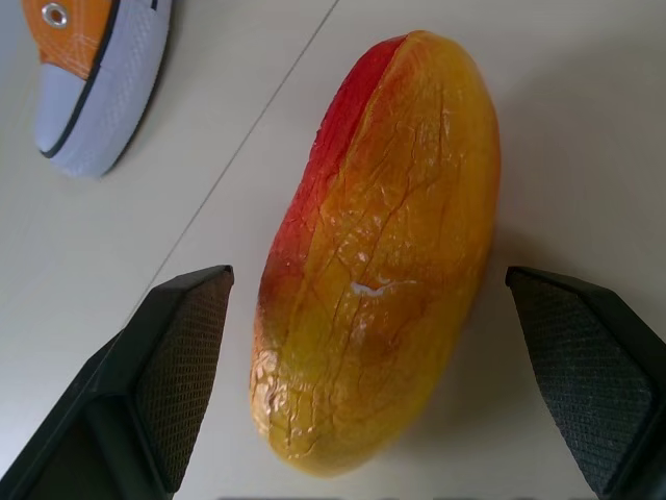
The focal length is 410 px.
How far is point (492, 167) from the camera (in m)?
0.087
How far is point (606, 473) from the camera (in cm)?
6.7
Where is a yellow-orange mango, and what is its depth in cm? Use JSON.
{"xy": [386, 250], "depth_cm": 8.0}
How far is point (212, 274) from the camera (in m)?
0.085
